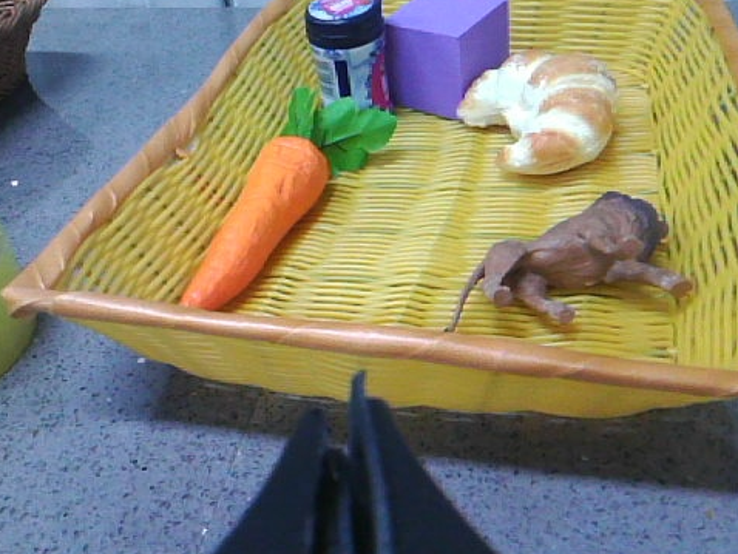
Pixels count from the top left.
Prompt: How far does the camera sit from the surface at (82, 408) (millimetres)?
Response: 331 millimetres

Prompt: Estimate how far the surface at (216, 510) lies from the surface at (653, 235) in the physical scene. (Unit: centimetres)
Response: 22.3 centimetres

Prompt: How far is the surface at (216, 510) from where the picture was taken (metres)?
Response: 0.287 metres

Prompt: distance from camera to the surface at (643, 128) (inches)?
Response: 18.6 inches

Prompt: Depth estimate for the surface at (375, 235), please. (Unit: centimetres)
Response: 40.6 centimetres

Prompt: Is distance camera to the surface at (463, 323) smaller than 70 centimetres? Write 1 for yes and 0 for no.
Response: 1

